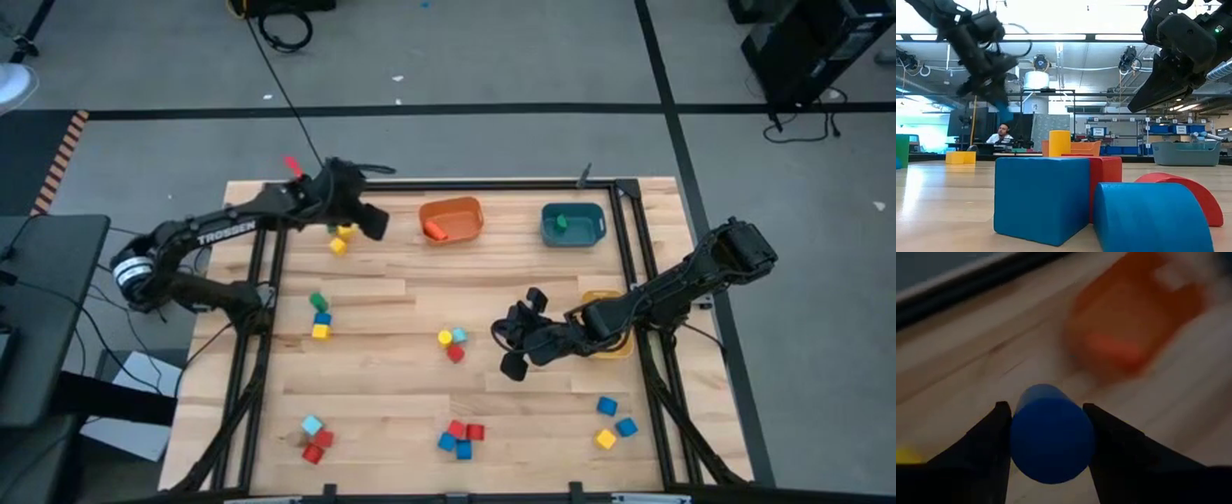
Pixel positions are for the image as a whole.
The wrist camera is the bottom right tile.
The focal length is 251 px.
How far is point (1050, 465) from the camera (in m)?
0.084
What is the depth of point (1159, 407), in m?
0.275
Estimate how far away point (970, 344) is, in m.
0.255
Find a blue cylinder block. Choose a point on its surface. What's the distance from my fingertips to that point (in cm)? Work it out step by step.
Where the fingertips would meet: at (1050, 417), depth: about 11.0 cm
Blue cylinder block: at (1050, 432), depth: about 8.3 cm
Forward = object depth - fingertip depth = 8.3 - 11.0 = -2.7 cm
Right of the fingertips: about -0.2 cm
Down from the fingertips: about 0.0 cm
Straight-line distance = sqrt(forward^2 + right^2 + down^2) = sqrt((-2.7)^2 + (-0.2)^2 + 0.0^2) = 2.7 cm
